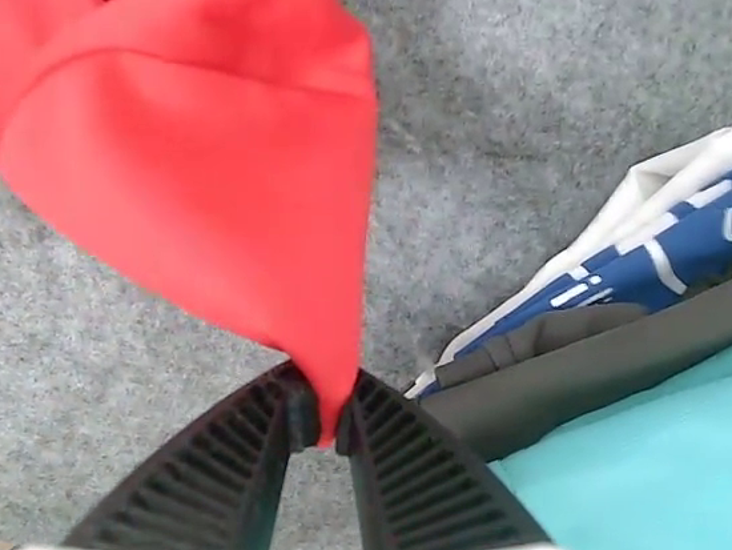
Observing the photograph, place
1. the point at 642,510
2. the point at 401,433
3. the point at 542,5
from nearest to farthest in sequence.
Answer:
the point at 401,433 < the point at 642,510 < the point at 542,5

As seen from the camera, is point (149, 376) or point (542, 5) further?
point (149, 376)

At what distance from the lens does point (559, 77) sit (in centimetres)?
21.5

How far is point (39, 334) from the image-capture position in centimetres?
23.4

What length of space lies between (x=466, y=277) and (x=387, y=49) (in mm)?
90

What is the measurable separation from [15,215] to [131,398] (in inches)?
3.26

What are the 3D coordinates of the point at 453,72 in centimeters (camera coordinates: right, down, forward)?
(3.1, -7.2, 21.3)

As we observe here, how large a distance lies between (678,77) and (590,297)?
3.48 inches

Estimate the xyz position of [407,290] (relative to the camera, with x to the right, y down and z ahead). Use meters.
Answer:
(0.017, 0.006, 0.238)

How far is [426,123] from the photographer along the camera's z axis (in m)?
0.218

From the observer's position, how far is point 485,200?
0.749ft

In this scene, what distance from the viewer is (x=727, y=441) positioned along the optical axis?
0.170 meters

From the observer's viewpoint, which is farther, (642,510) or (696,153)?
(696,153)

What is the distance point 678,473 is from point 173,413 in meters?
0.185

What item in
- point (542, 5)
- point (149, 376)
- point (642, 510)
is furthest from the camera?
point (149, 376)

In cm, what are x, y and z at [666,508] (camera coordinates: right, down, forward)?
(8.7, 6.8, 17.4)

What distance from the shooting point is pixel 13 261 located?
22.4 cm

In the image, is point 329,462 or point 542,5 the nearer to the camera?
point 542,5

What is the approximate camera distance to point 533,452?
0.586 feet

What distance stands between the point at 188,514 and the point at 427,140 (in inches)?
6.51

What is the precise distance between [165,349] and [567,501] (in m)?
0.157

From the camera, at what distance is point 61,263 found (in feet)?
0.740

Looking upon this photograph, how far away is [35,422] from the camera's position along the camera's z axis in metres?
0.246
